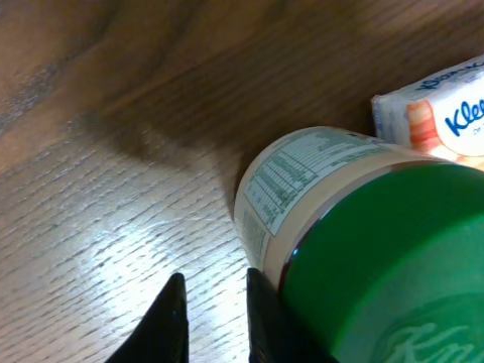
**Question:** Horizontal position check: is the Kleenex tissue pack at (459, 112) right or left of the green-lidded jar at (373, 242) in the image?
**Answer:** right

**Question:** depth check: moving the green-lidded jar at (373, 242) to the Kleenex tissue pack at (459, 112), does it go closer to the camera or farther from it?
**Answer:** farther

**Question:** Please state whether the green-lidded jar at (373, 242) is down or up from the Kleenex tissue pack at (459, 112) in the image frame.
**Answer:** down

